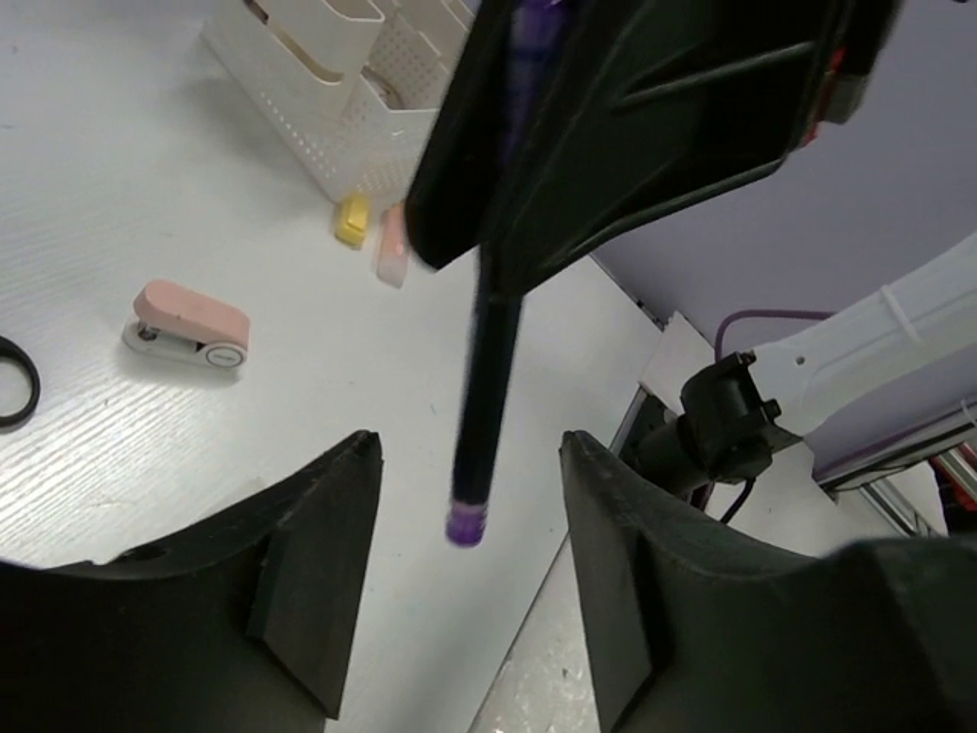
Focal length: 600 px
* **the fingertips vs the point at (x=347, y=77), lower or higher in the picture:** lower
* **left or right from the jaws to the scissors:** left
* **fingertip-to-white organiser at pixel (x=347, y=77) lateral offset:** left 10 cm
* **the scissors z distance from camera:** 29 cm
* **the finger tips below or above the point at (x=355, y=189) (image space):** below
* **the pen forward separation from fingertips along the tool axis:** 2 cm
